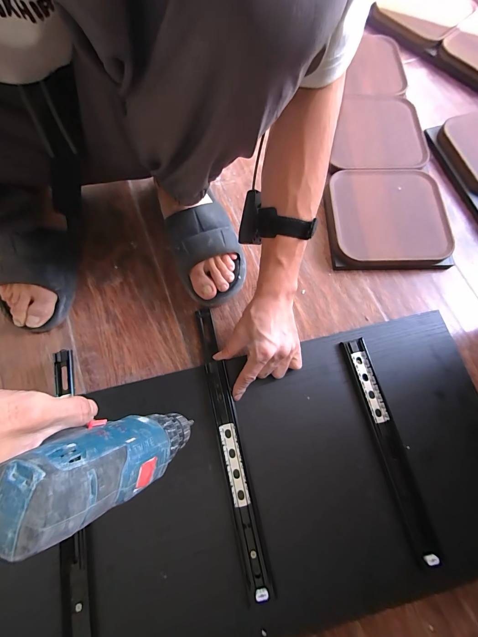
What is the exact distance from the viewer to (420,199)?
52.0 cm

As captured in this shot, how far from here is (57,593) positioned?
32.6 centimetres

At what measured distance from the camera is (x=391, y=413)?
0.393 metres

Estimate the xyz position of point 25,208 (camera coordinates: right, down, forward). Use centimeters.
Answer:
(-27.4, -14.2, 36.0)

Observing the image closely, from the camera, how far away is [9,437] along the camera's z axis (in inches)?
6.67

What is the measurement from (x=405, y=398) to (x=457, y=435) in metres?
0.076

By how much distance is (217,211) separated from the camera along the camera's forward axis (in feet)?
1.505

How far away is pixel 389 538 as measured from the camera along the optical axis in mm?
354

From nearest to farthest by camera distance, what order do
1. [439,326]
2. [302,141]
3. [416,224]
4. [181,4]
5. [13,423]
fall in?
[181,4] → [13,423] → [302,141] → [439,326] → [416,224]

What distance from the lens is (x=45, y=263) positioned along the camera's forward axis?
16.93 inches

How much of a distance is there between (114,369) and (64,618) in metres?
0.289

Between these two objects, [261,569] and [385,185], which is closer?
[261,569]

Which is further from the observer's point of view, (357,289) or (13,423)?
(357,289)

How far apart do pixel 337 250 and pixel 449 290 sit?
0.213 metres

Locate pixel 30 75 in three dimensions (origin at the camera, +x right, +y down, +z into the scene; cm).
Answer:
(-16.5, -19.3, 22.2)

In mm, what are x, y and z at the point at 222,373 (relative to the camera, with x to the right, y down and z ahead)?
(-24, 81, 411)

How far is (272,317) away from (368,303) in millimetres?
210

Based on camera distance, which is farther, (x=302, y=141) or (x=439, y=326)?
(x=439, y=326)

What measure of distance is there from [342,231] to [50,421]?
0.486 m

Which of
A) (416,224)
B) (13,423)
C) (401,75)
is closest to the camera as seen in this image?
(13,423)

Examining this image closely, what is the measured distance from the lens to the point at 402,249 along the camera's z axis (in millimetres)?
481

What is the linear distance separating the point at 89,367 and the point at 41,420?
0.920 feet

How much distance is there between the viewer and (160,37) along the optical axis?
0.436 ft
